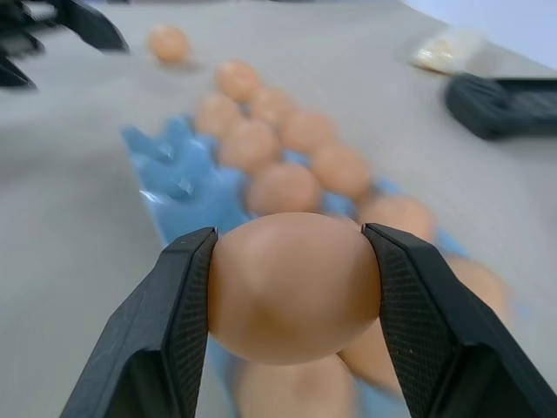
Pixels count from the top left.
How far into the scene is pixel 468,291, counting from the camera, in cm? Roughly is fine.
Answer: 7 cm.
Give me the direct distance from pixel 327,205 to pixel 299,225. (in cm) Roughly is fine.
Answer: 11 cm.
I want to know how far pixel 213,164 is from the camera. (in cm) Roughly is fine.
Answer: 23 cm.
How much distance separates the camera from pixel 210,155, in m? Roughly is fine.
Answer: 0.24 m.
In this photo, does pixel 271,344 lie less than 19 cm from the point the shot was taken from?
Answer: Yes.
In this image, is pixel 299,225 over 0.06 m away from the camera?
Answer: Yes.
